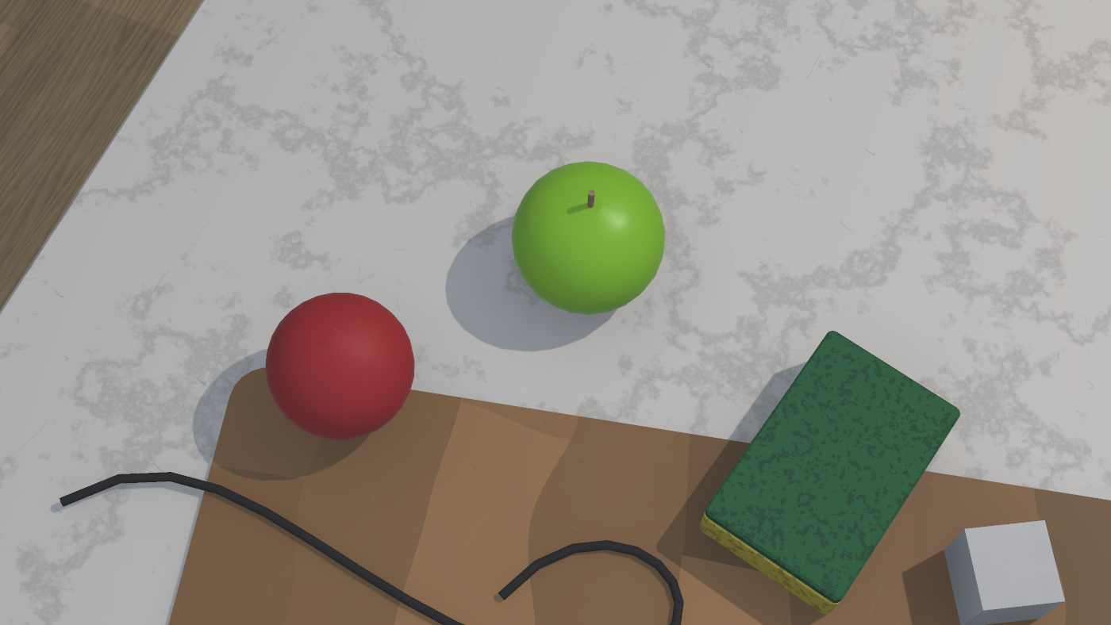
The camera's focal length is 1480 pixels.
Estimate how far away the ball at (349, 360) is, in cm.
55.0
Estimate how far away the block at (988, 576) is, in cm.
55.8
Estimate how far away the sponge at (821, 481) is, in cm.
57.5
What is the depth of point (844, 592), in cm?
53.7
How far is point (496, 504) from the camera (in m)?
0.58
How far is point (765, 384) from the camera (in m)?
0.60
